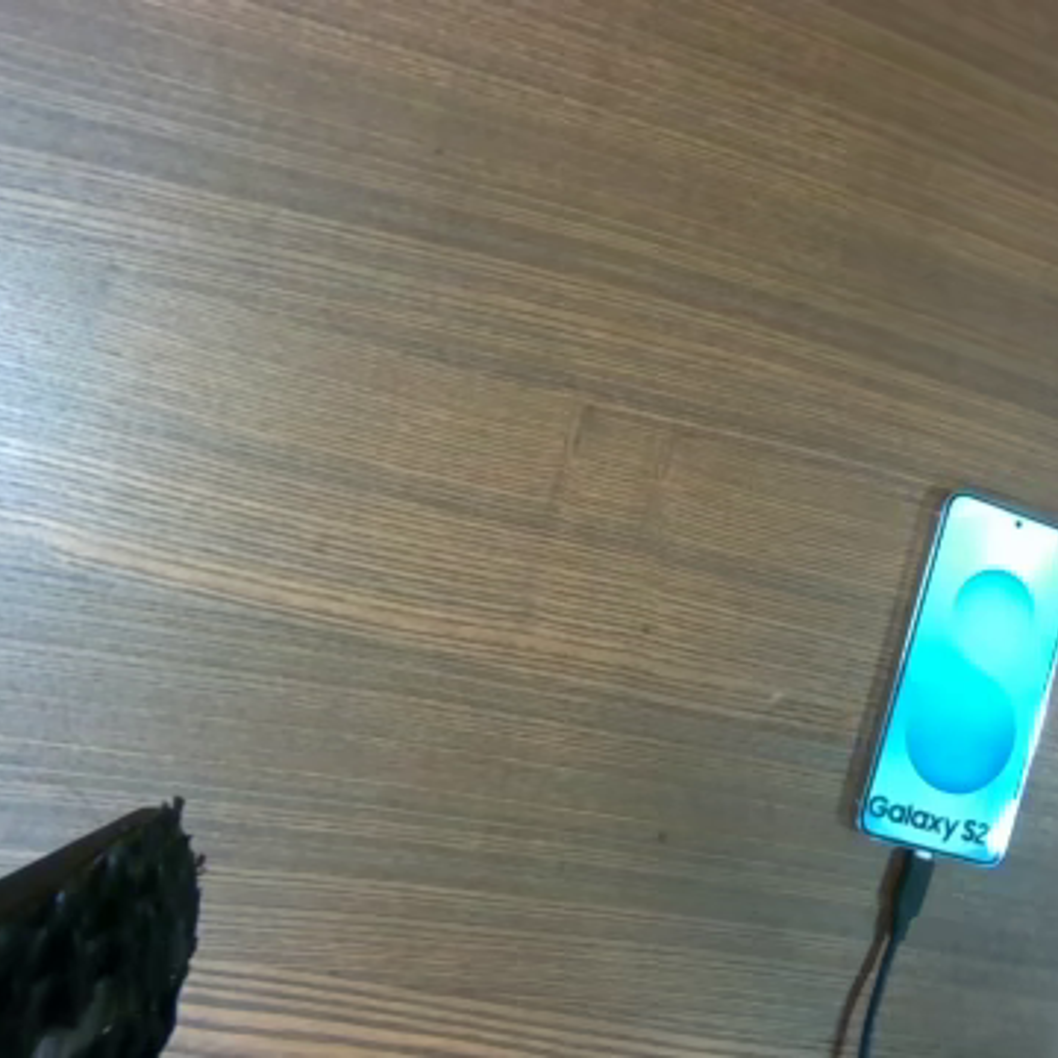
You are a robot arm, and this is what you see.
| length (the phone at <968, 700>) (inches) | 5.7 |
